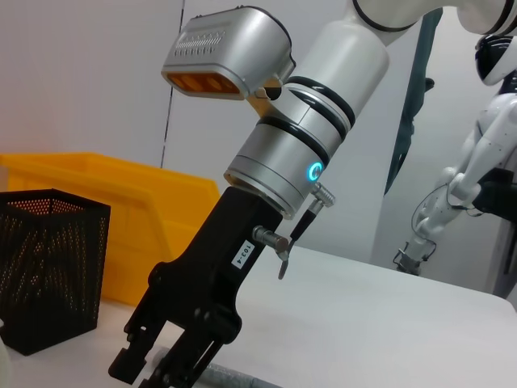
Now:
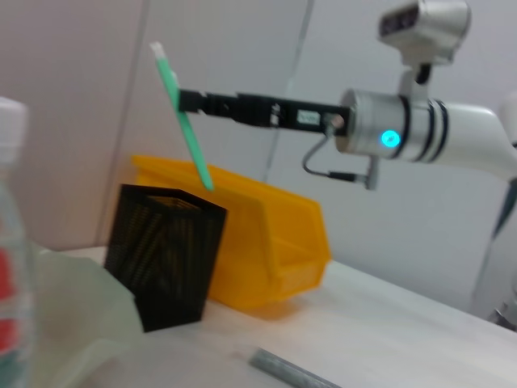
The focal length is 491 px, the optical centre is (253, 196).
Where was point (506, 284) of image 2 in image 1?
[406, 224]
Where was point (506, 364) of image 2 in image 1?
[407, 310]
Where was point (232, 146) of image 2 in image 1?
[118, 129]
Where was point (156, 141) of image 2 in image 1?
[26, 135]
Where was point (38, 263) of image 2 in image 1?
out of view
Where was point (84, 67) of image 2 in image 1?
out of view
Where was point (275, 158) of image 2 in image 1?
[168, 136]
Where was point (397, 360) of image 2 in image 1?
[306, 327]
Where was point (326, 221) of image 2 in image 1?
hidden
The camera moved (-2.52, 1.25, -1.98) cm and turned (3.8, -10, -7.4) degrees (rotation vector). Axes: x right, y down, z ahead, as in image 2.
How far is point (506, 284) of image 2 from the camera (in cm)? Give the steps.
In image 1: (406, 224)
Lens distortion: small
Corrected for the turn = (406, 224) rotated by (-3.8, 10, 7.4) degrees = (500, 287)
Disparity in x = 500 - 506 = -6 px, too small to triangulate
Estimated depth ≈ 227.8 cm
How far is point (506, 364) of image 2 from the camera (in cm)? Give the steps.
In image 1: (407, 310)
Lens distortion: small
Corrected for the turn = (407, 310) rotated by (-3.8, 10, 7.4) degrees = (491, 381)
Disparity in y = 381 - 364 = 17 px
Pixels from centre = 381 - 196 = 185 px
Depth = (focal length · move down - pixels from centre · move ahead) / disparity = (491 · 1.25 - 185 · (-1.98)) / 17 = (613.75 - (-366.3)) / 17 = 980.05 / 17 = 57.6 cm
